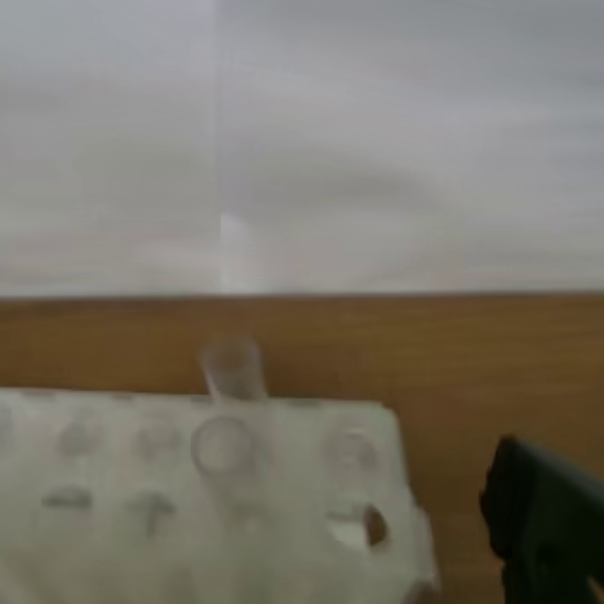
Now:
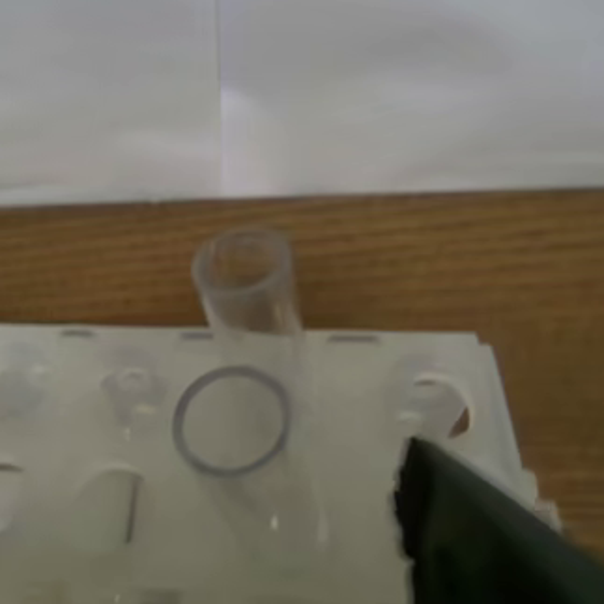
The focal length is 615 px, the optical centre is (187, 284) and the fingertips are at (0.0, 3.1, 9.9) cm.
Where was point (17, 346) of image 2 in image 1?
[82, 406]
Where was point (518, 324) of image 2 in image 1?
[448, 396]
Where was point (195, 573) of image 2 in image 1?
[199, 552]
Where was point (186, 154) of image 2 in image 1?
[192, 261]
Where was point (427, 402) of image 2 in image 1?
[352, 448]
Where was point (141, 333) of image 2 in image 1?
[164, 398]
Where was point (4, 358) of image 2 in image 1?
[72, 414]
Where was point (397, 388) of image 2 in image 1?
[332, 438]
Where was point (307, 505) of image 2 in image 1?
[270, 513]
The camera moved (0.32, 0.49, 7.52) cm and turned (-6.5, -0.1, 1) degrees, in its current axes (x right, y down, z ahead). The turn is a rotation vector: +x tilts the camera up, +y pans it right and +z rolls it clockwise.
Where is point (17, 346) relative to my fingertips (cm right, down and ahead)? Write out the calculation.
Match in image 1: (82, 406)
Lens distortion: small
Corrected for the turn = (82, 406) rotated by (6.5, 0.1, -1) degrees = (86, 337)
Disparity in x = 86 - 17 = 69 px
Pixels from centre = 86 - 187 = -101 px
Depth = (focal length × move right - pixels from centre × move ahead) / disparity = (615 × 0.32 - (-101) × 7.52) / 69 = (196.8 - (-759.52)) / 69 = 956.32 / 69 = 13.9 cm
Right of the camera = (x - centre x) × depth / focal length = (17 - 187) × 13.9 / 615 = -3.8 cm
Down from the camera = (y - centre y) × depth / focal length = (346 - 284) × 13.9 / 615 = 1.4 cm
From the fingertips = (right, down, depth) - fingertips = (-3.8, 1.4, 13.9) - (0.0, 3.1, 9.9) = (-3.8, -1.7, 4.0) cm
If I closed now, would that point be between the fingertips? no
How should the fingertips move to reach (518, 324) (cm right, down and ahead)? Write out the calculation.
Match in image 1: (448, 396)
Lens distortion: small
Corrected for the turn = (448, 396) rotated by (6.5, 0.1, -1) degrees = (447, 321)
Disparity in x = 447 - 518 = -71 px
Pixels from centre = 447 - 187 = 260 px
Depth = (focal length × move right - pixels from centre × move ahead) / disparity = (615 × 0.32 - 260 × 7.52) / (-71) = (196.8 - 1955.2) / (-71) = -1758.4 / (-71) = 24.8 cm
Right of the camera ≈ 13.5 cm
Down from the camera ≈ 1.6 cm
From the fingertips = (right, down, depth) - fingertips = (13.5, 1.6, 24.8) - (0.0, 3.1, 9.9) = (13.5, -1.5, 14.9) cm
If I closed now, would that point be between the fingertips? no
